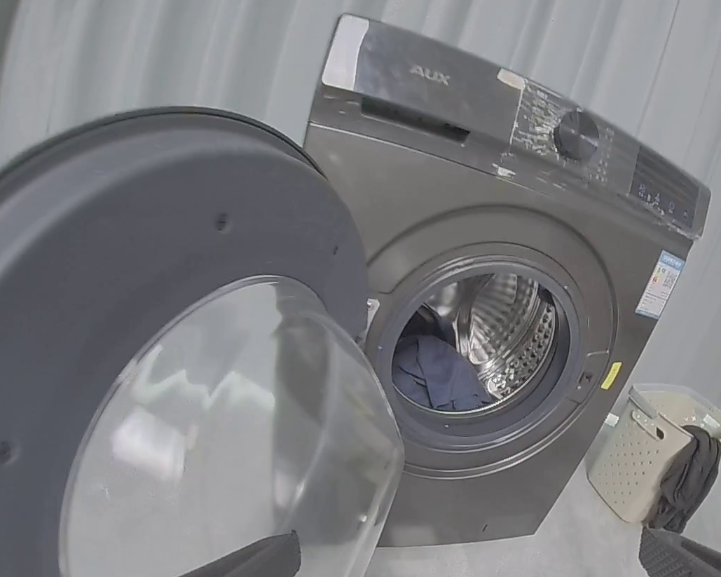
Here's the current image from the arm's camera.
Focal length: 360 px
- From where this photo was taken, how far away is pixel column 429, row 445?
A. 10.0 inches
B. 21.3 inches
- B. 21.3 inches
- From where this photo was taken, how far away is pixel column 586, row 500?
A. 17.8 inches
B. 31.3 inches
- B. 31.3 inches
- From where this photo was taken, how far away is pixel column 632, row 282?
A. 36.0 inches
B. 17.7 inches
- B. 17.7 inches
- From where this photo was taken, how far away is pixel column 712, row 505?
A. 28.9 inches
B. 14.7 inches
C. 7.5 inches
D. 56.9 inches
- A. 28.9 inches
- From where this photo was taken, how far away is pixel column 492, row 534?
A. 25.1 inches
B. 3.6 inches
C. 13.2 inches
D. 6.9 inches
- A. 25.1 inches
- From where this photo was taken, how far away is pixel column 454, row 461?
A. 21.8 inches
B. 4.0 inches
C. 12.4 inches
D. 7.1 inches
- A. 21.8 inches
